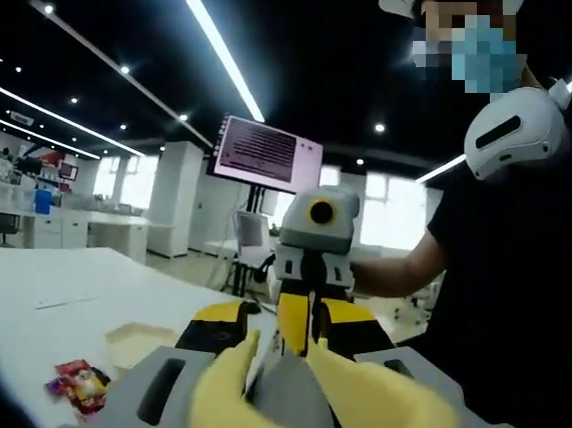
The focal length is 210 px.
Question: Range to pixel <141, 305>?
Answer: About 1.7 feet

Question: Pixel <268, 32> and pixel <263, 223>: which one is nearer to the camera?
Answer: Pixel <263, 223>

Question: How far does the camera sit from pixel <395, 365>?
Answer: About 0.2 feet

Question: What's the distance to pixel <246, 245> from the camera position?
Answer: About 3.3 feet

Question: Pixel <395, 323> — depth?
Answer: About 7.3 feet

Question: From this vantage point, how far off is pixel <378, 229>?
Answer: About 14.6 feet

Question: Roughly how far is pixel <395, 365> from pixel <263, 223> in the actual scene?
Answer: About 3.9 feet

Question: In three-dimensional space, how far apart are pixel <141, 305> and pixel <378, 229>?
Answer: About 15.4 feet

